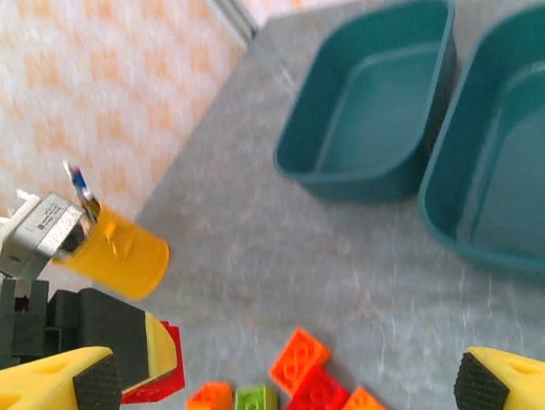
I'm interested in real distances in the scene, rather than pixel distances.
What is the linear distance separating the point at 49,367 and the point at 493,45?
0.422 metres

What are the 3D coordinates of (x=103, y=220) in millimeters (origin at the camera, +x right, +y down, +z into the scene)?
(-199, 18, 489)

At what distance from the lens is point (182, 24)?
75.9 centimetres

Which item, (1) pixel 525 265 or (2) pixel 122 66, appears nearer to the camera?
(1) pixel 525 265

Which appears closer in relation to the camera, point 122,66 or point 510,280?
point 510,280

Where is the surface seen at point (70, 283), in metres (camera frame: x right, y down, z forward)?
(-0.333, 0.130, 0.684)

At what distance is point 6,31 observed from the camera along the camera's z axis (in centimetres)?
58.2

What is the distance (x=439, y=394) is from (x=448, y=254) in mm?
112

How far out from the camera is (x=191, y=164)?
26.08 inches

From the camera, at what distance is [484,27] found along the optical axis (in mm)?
459

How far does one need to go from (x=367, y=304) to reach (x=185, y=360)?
0.215m

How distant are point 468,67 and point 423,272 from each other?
0.183 metres

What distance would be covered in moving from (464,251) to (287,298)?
19.6 cm

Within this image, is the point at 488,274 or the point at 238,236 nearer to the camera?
the point at 488,274

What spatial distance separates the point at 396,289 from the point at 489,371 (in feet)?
0.935

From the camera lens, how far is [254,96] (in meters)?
0.667

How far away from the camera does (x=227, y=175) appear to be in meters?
0.591

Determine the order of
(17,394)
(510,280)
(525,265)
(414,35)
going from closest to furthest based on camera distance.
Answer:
(17,394)
(525,265)
(510,280)
(414,35)

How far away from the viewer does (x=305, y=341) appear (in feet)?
1.163

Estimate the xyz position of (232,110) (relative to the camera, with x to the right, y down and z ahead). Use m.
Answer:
(-0.065, -0.155, 0.682)

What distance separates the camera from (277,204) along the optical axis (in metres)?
0.498

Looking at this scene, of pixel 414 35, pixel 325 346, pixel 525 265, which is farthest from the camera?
pixel 414 35

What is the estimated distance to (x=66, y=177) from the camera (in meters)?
0.664
